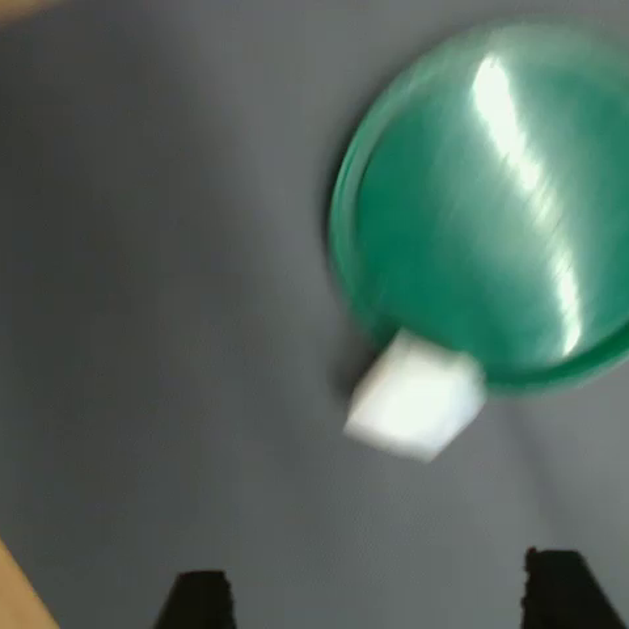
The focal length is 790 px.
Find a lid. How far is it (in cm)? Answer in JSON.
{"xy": [518, 211], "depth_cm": 18.4}
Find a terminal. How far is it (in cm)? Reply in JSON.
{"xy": [413, 397], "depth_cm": 18.5}
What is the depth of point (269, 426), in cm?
20.0
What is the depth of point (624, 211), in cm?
18.5
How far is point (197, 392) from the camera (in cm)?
19.6
